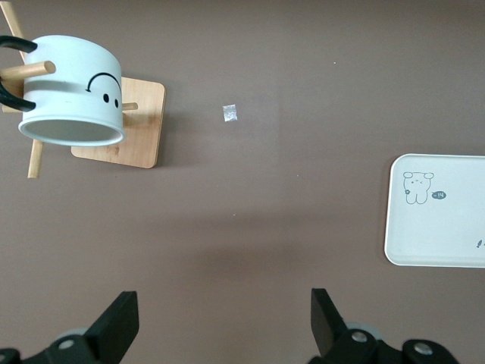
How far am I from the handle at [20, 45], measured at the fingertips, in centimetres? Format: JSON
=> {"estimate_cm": 28.2}
